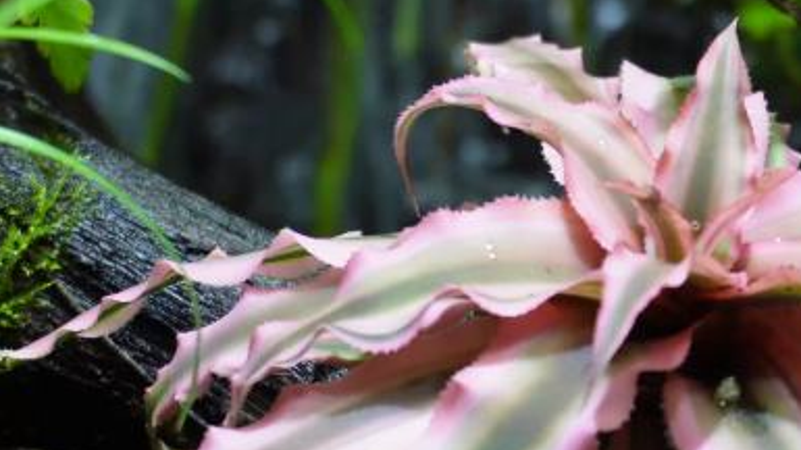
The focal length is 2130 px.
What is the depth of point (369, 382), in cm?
32.6
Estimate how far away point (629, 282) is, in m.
0.31
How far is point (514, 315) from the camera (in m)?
0.32
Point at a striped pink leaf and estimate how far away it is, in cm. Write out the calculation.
Position in the image: (215, 276)
Endpoints: (3, 355), (390, 238)
Size in pixels = √((390 - 3)² + (355 - 238)²) = 404 px
Real size ≈ 6.7 cm
Distance = focal length × real size / size in pixels = 2130 × 6.7 / 404 = 35.3 cm
